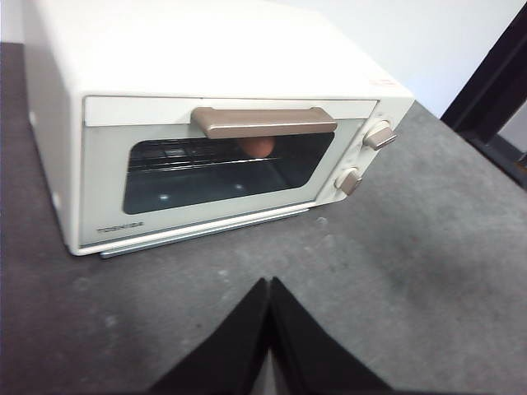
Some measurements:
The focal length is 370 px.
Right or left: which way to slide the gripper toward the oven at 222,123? Left.
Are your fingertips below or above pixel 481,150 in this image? Below.
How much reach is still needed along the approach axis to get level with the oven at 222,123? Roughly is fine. 0.17m.
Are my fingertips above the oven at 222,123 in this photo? No.
